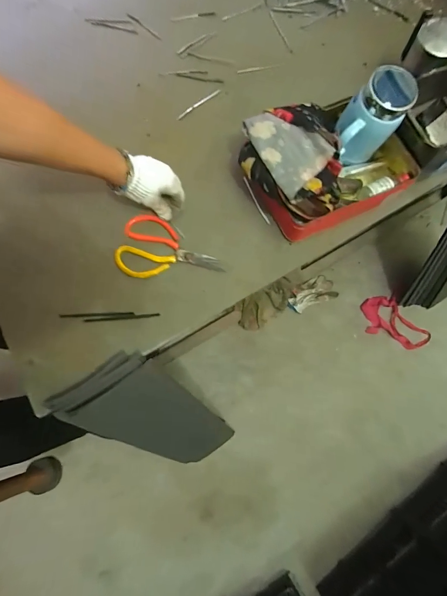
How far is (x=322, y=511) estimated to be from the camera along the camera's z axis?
95.2 cm

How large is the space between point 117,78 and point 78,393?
0.614 meters

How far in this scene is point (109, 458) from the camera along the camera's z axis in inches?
42.08

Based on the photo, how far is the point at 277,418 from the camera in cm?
108.6

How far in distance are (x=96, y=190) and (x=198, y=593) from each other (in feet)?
3.779

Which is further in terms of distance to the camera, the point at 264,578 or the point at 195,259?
the point at 264,578

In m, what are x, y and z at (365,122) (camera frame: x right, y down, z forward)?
(0.224, -0.277, 0.501)

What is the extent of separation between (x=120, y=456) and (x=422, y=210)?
1379mm

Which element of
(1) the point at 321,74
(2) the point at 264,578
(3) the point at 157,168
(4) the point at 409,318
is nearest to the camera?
(3) the point at 157,168

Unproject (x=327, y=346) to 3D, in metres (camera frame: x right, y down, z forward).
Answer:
(0.361, 0.168, 1.104)

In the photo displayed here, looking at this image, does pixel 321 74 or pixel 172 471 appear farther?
pixel 172 471

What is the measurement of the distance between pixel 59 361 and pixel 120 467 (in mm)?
696

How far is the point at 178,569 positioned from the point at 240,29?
1.462 metres

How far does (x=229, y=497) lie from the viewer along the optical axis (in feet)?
3.173

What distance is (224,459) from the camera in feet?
3.413

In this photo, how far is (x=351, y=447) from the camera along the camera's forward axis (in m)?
1.037

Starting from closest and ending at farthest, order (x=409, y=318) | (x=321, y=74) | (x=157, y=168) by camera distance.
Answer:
1. (x=157, y=168)
2. (x=321, y=74)
3. (x=409, y=318)

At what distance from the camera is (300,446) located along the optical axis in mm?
1051

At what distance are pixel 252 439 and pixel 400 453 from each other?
0.473m

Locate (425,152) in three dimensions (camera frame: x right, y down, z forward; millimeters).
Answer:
(333, -240, 523)

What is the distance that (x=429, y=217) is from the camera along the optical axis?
1162mm

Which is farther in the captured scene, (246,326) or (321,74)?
(246,326)

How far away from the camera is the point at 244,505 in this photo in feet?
3.125
